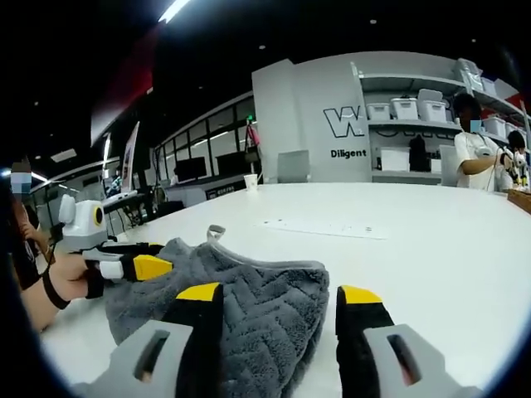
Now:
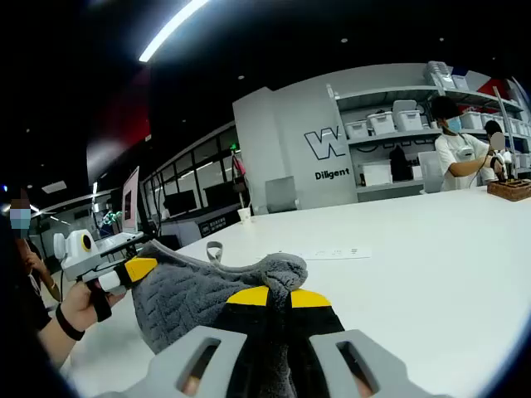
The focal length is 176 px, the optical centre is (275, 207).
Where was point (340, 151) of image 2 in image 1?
[359, 131]
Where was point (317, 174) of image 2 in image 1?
[333, 152]
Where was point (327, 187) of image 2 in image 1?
[341, 166]
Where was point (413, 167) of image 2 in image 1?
[432, 160]
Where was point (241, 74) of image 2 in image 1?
[262, 43]
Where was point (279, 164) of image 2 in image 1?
[294, 137]
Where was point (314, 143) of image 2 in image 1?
[332, 120]
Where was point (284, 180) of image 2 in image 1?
[299, 153]
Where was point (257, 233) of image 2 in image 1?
[263, 201]
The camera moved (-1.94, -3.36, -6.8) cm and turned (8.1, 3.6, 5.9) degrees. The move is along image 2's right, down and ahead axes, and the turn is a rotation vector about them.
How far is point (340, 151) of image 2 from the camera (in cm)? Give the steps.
In image 1: (359, 131)
Lens distortion: too large to triangulate
Depth by eye ~ 235.3 cm
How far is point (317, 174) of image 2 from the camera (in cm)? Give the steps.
In image 1: (333, 152)
Lens distortion: small
Corrected for the turn = (333, 152) rotated by (-8.1, -3.6, -5.9) degrees = (315, 174)
Disparity in x = 315 - 317 = -2 px, too small to triangulate
Depth by eye ~ 258.7 cm
